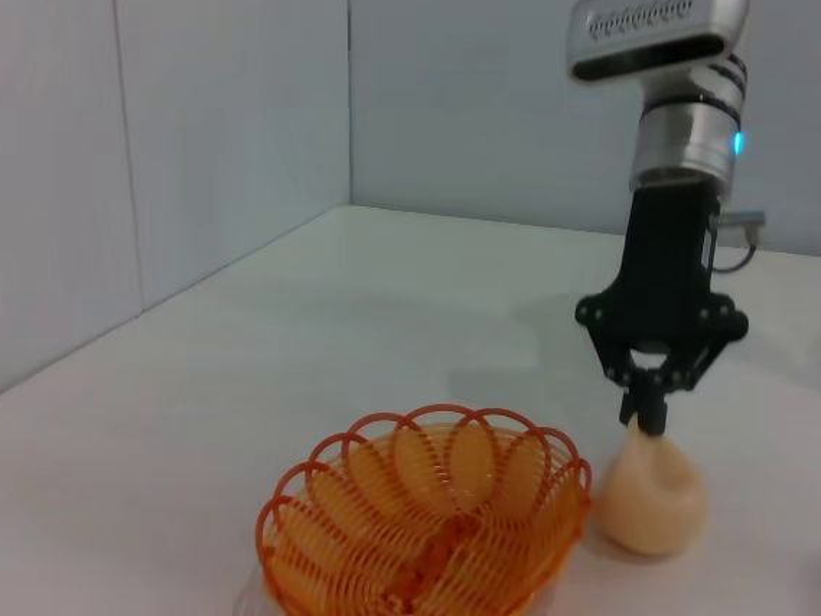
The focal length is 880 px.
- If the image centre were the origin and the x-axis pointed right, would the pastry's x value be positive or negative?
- Positive
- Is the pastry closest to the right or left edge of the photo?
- Right
